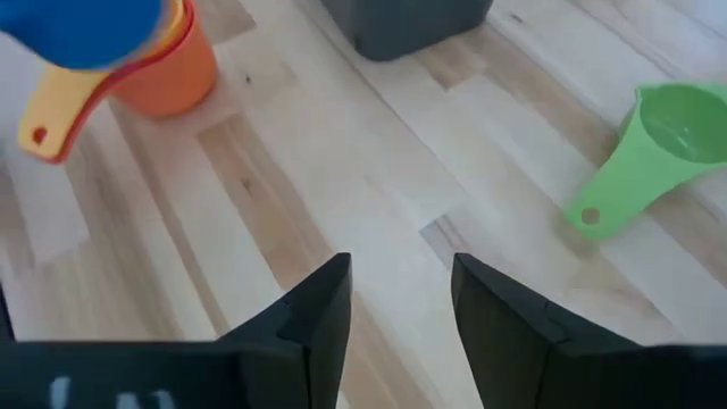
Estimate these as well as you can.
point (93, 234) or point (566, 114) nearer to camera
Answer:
Point (93, 234).
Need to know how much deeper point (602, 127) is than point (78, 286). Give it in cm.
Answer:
Around 5.2cm.
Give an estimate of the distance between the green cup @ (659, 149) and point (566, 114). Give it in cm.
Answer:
Around 7.2cm.
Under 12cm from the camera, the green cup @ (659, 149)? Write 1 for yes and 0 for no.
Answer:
0
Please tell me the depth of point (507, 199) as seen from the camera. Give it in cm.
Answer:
Around 24.7cm.
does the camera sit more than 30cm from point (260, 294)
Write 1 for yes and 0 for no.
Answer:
0
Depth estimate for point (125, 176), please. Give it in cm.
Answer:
Around 24.9cm.
